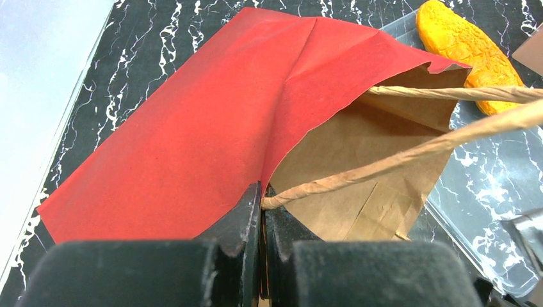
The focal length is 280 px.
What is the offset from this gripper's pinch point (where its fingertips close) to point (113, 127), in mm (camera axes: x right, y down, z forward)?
(-220, -60, 249)

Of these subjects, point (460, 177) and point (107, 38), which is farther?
point (107, 38)

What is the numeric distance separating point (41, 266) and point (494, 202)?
0.454 metres

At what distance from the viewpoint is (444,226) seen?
1.123 feet

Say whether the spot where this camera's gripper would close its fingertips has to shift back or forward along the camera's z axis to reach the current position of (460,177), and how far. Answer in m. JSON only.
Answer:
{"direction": "forward", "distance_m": 0.216}

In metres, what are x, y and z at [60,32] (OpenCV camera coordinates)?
(-0.317, -0.191, 0.420)

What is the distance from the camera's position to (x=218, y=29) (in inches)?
18.28

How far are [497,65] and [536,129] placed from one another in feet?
0.357

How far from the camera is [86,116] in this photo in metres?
0.406

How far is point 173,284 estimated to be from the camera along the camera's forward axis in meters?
0.031

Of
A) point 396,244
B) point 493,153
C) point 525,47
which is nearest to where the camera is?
point 396,244

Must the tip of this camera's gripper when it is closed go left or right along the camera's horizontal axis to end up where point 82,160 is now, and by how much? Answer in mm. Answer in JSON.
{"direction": "left", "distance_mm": 252}

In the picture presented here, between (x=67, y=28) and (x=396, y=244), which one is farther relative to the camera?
(x=67, y=28)

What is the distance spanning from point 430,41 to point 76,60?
0.556 meters

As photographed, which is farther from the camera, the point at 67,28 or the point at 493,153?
the point at 67,28

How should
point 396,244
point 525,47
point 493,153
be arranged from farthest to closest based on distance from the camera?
1. point 525,47
2. point 493,153
3. point 396,244

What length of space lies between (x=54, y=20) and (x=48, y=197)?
0.266m

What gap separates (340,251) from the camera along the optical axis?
0.033m

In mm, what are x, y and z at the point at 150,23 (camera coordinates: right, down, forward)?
(-200, -228, 470)

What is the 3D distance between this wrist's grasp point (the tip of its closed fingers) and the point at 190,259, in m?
0.116

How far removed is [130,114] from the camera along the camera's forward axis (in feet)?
1.332

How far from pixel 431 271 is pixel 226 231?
6.2 centimetres

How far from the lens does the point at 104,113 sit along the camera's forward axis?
1.336 feet

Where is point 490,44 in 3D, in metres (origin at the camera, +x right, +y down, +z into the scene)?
(0.319, -0.159, 0.388)

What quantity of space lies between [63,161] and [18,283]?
154mm

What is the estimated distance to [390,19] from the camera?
1.536 ft

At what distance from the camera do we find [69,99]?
1.368ft
